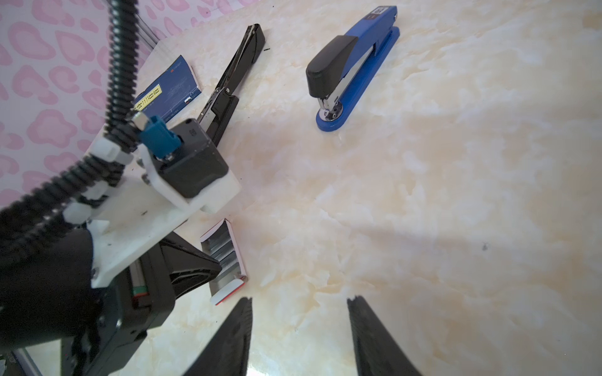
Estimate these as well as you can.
The remaining forward travel before the fingers are even with the stapler seen at [343, 67] is 17.6 centimeters.
With the gripper as reference, the stapler seen at [343, 67] sits to the right.
